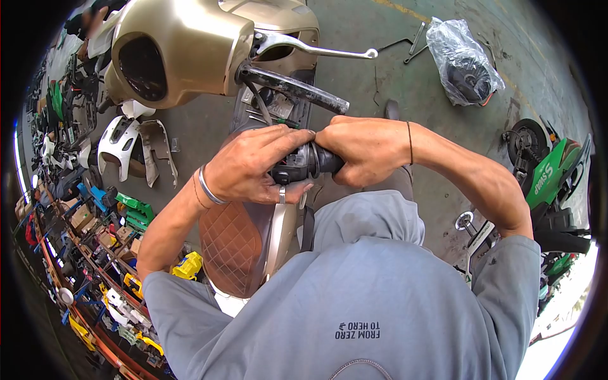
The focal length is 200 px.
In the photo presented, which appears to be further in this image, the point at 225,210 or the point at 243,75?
the point at 225,210

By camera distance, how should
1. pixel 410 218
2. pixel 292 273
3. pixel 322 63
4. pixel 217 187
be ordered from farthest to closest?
1. pixel 322 63
2. pixel 410 218
3. pixel 292 273
4. pixel 217 187

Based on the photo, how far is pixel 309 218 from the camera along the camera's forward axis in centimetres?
51.3

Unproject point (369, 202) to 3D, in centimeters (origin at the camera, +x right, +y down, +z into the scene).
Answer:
(15.8, 1.2, 47.5)

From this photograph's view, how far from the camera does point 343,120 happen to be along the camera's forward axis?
0.645 feet

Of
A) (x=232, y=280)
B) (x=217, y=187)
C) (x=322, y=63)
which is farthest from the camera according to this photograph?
(x=322, y=63)

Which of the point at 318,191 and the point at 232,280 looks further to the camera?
the point at 232,280

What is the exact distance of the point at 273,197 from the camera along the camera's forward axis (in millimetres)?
208

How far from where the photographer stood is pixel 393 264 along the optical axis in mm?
244

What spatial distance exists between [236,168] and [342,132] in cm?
11.1

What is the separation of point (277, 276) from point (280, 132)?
213mm

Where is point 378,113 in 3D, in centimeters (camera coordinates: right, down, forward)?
(45.2, -53.2, 108.3)

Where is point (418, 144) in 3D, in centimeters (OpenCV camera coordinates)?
(11.0, -5.2, 16.3)

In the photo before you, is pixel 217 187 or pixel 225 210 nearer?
pixel 217 187

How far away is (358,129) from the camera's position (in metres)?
0.182

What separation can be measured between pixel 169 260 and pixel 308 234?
1.088 feet

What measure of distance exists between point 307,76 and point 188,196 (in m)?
0.835

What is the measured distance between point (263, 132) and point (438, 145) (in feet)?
0.599

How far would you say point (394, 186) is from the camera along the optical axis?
0.526 m

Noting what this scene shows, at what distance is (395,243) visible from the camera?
0.298m

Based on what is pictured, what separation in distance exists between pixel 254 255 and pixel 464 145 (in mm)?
1510

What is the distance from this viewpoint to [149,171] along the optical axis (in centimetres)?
147.8

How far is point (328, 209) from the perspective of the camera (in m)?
0.523
